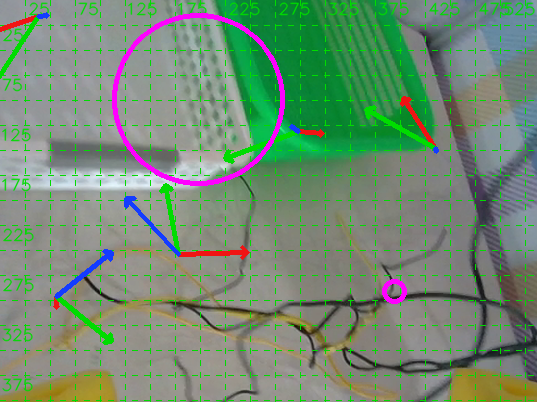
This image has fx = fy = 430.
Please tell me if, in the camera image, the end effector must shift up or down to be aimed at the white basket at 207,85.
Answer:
Up
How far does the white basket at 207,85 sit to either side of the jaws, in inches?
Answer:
Left: 2.4 inches
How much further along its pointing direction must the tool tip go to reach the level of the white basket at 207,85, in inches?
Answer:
12.5 inches
